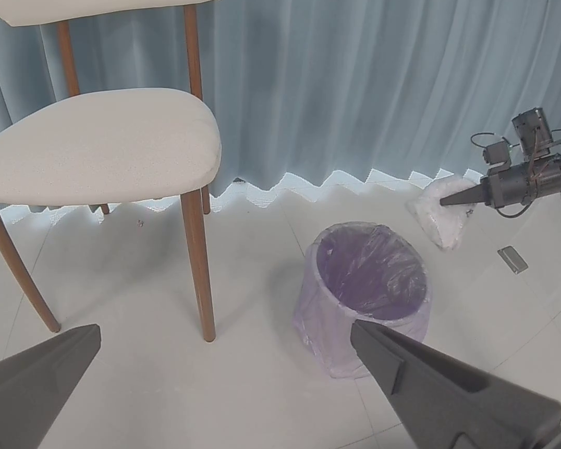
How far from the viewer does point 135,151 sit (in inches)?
11.63

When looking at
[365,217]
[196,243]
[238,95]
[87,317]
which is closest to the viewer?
[196,243]

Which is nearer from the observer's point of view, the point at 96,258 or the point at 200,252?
the point at 200,252

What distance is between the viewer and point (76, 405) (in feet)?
1.40

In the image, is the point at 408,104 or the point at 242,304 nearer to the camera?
the point at 242,304

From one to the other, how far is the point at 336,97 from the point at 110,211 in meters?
0.85

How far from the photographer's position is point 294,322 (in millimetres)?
610

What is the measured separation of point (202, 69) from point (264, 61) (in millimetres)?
186

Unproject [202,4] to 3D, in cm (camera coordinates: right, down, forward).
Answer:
(-16.6, -53.5, 51.4)

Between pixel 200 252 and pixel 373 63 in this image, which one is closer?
pixel 200 252

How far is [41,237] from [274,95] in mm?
884

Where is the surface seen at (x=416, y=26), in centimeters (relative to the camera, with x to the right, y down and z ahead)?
(46.0, -59.5, 69.8)

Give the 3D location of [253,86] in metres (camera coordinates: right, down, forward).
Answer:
(-0.068, -0.407, 0.742)

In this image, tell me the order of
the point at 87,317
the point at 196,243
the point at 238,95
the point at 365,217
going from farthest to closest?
the point at 365,217 → the point at 238,95 → the point at 87,317 → the point at 196,243

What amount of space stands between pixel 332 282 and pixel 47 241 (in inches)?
33.60

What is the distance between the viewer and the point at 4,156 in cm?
24.3

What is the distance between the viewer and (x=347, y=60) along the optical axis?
0.73 m

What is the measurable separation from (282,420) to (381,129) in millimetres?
951

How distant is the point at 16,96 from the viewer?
0.43 metres

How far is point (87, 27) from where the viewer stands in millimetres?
435

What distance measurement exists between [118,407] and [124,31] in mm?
864

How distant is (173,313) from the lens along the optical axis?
0.62 meters

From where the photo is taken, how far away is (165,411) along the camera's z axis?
0.48 meters
